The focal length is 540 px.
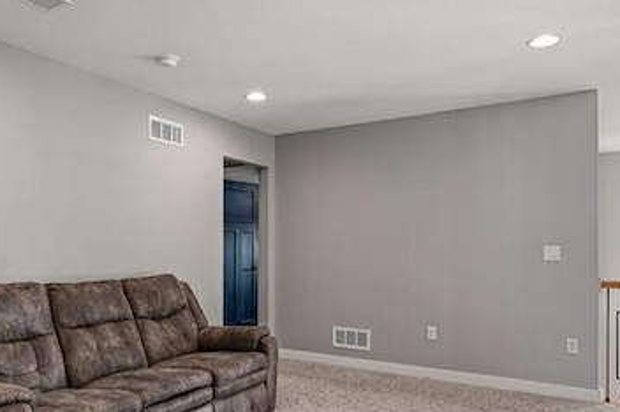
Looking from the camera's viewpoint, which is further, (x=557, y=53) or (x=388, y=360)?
(x=388, y=360)

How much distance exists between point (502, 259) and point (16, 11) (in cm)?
406

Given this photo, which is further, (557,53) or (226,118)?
(226,118)

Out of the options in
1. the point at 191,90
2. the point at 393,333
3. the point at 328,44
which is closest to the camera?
the point at 328,44

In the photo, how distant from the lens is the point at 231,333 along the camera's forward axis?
12.5 ft

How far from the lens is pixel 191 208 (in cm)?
475

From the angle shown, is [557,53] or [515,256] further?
[515,256]

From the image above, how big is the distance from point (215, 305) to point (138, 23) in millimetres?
2753

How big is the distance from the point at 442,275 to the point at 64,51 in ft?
11.9

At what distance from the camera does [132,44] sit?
3365mm

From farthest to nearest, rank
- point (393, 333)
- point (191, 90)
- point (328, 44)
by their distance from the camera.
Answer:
point (393, 333), point (191, 90), point (328, 44)

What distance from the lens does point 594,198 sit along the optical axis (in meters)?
4.46

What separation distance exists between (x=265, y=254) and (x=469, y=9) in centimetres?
360

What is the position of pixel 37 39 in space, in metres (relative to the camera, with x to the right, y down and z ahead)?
(-1.65, -1.00, 3.25)

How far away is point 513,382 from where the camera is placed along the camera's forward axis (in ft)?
15.2

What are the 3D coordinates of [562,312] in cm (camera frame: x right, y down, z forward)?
(205, 88, 449)

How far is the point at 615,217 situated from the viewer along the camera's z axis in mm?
7326

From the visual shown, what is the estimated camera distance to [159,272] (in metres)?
4.37

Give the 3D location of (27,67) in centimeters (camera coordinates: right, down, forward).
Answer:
(-182, -88, 343)

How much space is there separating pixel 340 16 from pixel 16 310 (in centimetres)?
242

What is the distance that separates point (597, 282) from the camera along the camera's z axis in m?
4.41

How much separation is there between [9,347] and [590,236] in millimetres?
4228

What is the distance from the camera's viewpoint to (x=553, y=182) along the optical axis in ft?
15.2
